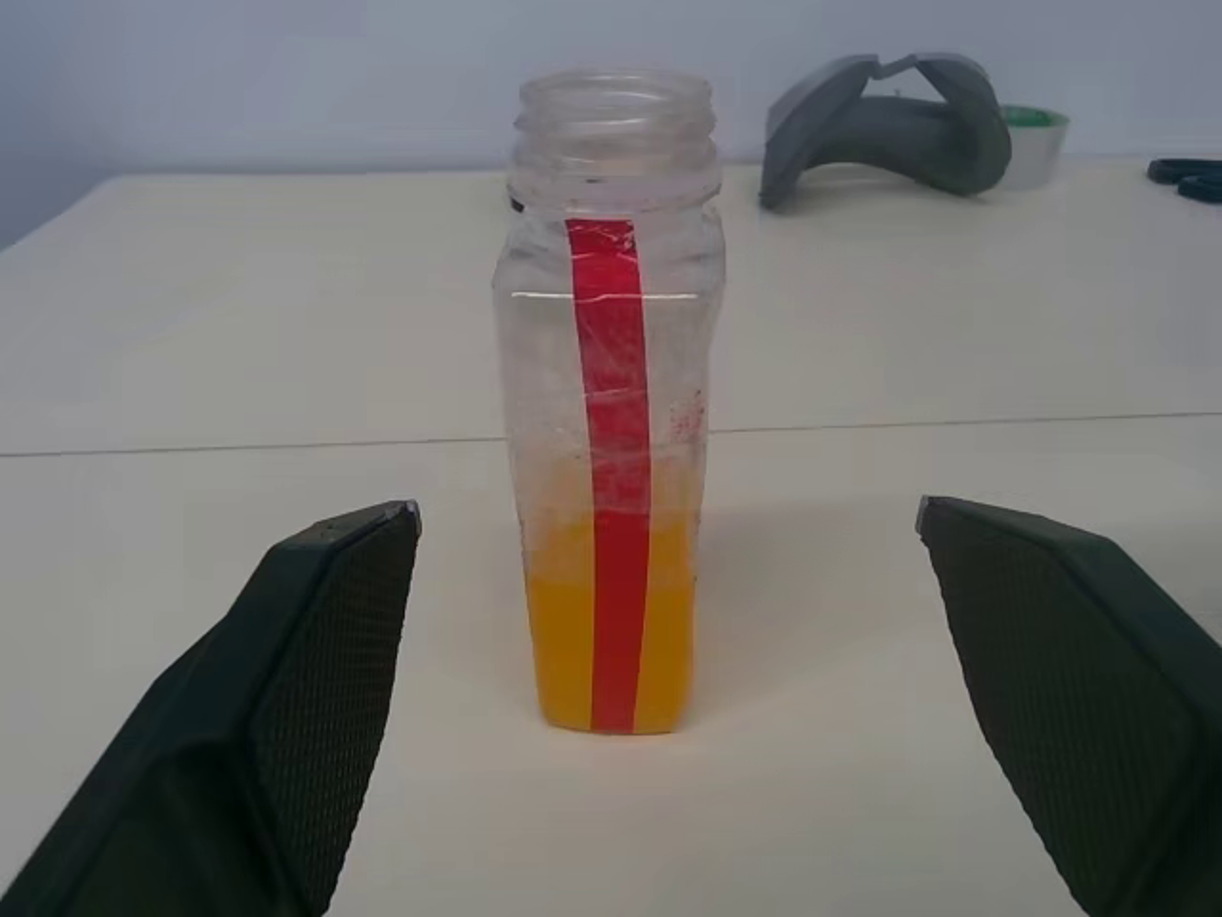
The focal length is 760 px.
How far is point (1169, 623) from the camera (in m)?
0.064
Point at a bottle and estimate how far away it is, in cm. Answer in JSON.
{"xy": [608, 285], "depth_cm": 13.4}
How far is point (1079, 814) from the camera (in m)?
0.070
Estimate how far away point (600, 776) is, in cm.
19.9
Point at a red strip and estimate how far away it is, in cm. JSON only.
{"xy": [604, 243], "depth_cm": 13.4}
